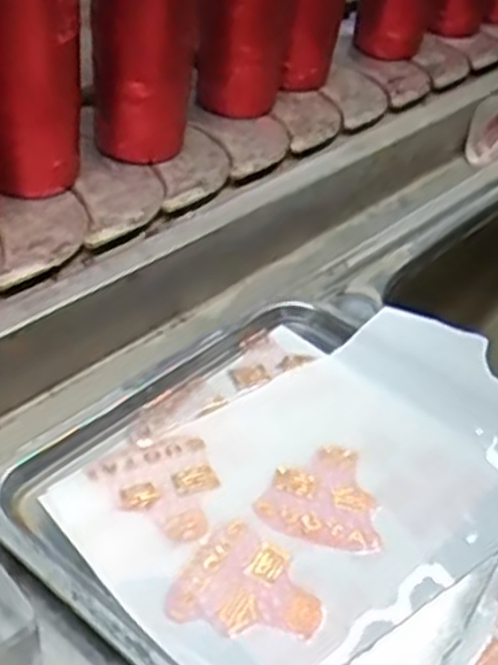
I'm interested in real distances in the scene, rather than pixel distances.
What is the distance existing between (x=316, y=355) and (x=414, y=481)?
0.122 metres

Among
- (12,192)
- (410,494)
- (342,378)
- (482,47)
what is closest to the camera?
(410,494)

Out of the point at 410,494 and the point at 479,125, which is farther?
the point at 479,125

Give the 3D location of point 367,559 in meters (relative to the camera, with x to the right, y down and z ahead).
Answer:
(0.064, 0.123, 0.476)

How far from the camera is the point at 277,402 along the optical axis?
0.567 m

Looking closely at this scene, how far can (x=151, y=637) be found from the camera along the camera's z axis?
1.380 feet

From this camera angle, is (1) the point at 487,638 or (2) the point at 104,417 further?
(2) the point at 104,417

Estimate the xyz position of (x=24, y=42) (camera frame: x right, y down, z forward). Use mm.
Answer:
(-153, -199, 620)

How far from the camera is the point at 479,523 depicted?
0.502m

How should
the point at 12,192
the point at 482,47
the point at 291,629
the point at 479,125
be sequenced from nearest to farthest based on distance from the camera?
the point at 291,629, the point at 12,192, the point at 479,125, the point at 482,47

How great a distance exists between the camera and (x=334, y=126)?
84.0cm

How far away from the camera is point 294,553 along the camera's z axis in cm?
47.5

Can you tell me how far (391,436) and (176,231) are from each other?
0.774ft

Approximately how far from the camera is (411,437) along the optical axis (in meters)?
0.548

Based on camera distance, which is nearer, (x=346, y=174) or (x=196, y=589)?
(x=196, y=589)

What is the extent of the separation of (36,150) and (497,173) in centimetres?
41.7

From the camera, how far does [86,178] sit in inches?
28.43

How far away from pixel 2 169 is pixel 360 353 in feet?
0.968

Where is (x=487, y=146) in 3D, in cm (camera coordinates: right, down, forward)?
(25.7, -19.9, 96.7)

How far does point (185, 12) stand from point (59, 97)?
129 mm

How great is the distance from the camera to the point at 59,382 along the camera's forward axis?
61.3 centimetres

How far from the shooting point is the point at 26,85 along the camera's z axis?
2.096ft

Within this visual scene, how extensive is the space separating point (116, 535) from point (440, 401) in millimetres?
228
